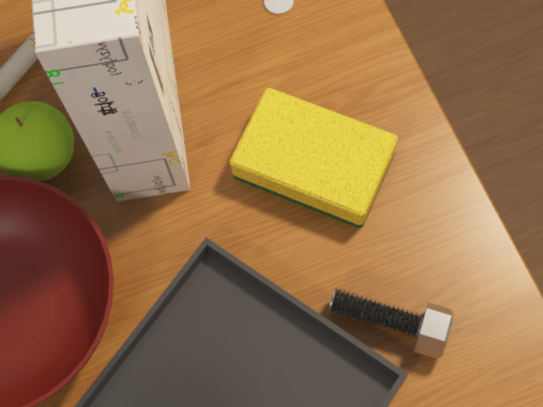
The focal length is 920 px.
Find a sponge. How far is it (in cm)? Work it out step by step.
Location: (313, 157)
Edge pixels: (245, 129), (381, 183)
Apparent size = √((381 - 245)² + (183 - 129)²) = 146 px
Real size ≈ 10.7 cm
Depth = focal length × real size / apparent size = 920 × 10.7 / 146 = 67.4 cm
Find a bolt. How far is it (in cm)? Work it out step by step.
Location: (421, 326)
Edge pixels: (331, 299), (448, 335)
Apparent size = √((448 - 331)² + (335 - 299)²) = 122 px
Real size ≈ 8.2 cm
Depth = focal length × real size / apparent size = 920 × 8.2 / 122 = 61.8 cm
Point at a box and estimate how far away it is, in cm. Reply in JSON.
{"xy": [117, 88], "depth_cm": 53.5}
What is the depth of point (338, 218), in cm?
66.8
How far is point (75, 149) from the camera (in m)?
0.70
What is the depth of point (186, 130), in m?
0.71
